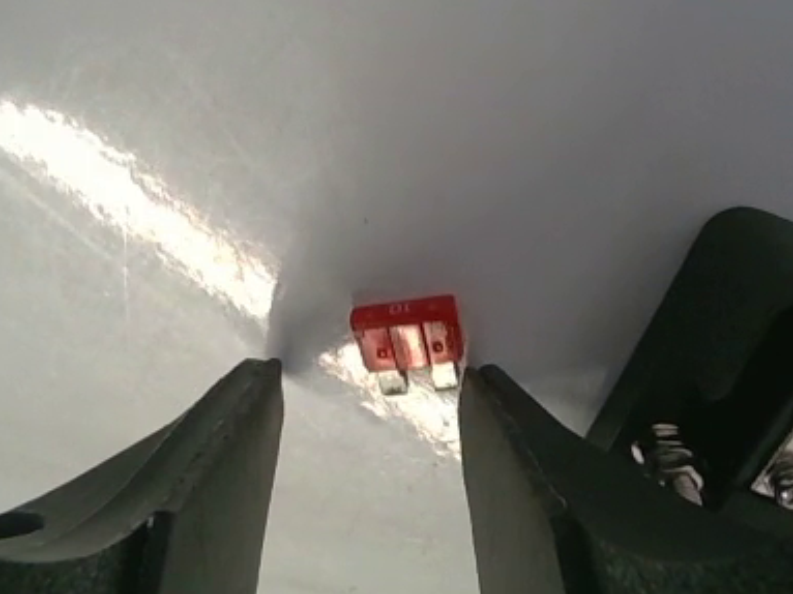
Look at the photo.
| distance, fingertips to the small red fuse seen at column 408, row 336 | 1.4 centimetres |
